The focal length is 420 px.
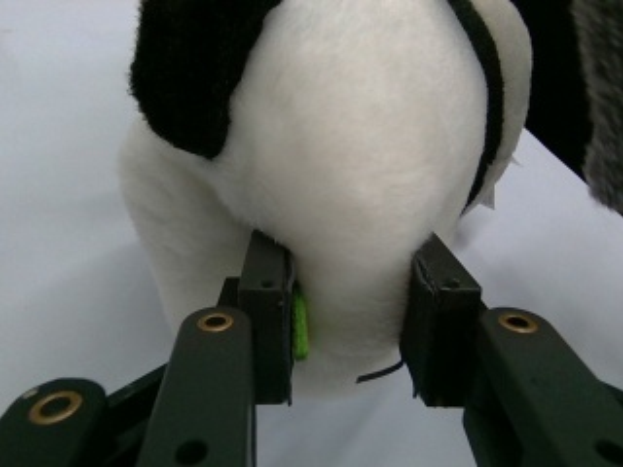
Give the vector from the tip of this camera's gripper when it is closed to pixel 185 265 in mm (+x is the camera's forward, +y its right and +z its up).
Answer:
(10, -45, -3)

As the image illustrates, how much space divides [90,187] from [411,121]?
0.552 feet

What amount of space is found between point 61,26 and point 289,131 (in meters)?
0.25

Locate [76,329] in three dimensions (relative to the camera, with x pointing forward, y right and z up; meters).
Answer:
(0.164, -0.093, -0.038)

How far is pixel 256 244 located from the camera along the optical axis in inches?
3.64

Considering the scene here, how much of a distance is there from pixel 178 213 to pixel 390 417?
15.0 cm

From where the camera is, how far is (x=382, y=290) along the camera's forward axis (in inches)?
3.60

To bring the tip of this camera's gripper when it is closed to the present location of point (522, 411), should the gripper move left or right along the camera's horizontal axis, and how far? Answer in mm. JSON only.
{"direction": "right", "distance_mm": 19}

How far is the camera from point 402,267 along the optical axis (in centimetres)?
8.9

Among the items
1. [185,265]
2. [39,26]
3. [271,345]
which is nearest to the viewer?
[271,345]

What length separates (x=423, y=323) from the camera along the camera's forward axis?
0.271ft

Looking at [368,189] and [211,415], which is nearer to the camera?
[211,415]

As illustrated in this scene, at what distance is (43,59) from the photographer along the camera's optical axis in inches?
9.46

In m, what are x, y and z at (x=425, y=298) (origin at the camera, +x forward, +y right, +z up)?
(0.081, 0.022, -0.012)

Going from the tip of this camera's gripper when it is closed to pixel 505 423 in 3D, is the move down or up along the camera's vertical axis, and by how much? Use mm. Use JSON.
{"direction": "down", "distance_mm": 24}

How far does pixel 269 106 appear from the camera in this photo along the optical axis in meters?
0.10

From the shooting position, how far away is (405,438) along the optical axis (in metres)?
0.20

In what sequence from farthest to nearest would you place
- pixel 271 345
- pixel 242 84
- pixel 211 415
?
1. pixel 242 84
2. pixel 271 345
3. pixel 211 415

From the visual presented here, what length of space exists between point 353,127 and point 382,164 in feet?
0.04

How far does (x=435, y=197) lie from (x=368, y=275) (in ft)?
0.07

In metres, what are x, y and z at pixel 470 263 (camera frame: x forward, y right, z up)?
(0.302, 0.113, -0.021)

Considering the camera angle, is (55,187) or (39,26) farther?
(39,26)

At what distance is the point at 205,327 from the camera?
0.227 ft

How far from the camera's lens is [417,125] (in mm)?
102

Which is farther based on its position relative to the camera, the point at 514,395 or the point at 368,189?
the point at 368,189

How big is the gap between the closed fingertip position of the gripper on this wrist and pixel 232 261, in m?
0.03

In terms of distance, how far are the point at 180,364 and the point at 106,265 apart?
14.5 centimetres
